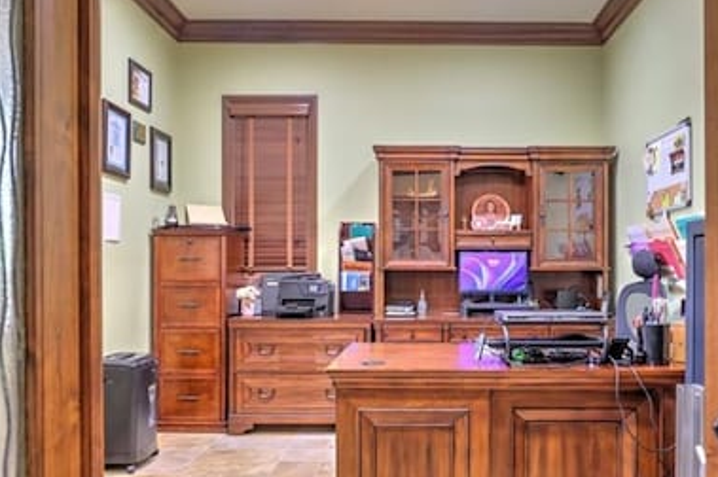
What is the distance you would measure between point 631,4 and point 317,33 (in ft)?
8.11

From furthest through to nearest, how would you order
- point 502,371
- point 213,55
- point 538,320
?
point 213,55
point 538,320
point 502,371

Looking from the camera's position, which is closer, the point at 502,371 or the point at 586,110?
the point at 502,371

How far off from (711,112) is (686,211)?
290 centimetres

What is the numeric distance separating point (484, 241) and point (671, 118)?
165 centimetres

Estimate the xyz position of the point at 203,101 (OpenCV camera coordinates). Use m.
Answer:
(-1.28, -1.14, 5.45)

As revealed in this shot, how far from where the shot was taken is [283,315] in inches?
192

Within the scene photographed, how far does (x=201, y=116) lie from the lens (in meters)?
5.45

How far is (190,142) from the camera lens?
5.44 m

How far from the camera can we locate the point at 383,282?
4.88 meters

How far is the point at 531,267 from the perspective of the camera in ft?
15.7

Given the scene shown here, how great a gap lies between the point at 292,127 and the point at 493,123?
1.70m

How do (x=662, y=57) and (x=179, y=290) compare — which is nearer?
(x=662, y=57)

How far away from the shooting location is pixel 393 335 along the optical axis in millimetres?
4658

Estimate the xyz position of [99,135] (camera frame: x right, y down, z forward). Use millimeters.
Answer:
(-381, -150, 973)

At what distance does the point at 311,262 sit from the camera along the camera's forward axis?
5.27 metres

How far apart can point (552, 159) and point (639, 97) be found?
771 millimetres

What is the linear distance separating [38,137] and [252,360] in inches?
159

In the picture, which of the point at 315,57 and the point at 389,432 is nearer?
the point at 389,432

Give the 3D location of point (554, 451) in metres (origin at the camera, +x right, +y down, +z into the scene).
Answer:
(0.74, 0.81, 2.24)

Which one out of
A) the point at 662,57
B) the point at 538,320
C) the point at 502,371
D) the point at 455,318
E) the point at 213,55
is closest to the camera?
the point at 502,371

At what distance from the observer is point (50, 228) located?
2.86ft

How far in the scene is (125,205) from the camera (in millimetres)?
4470
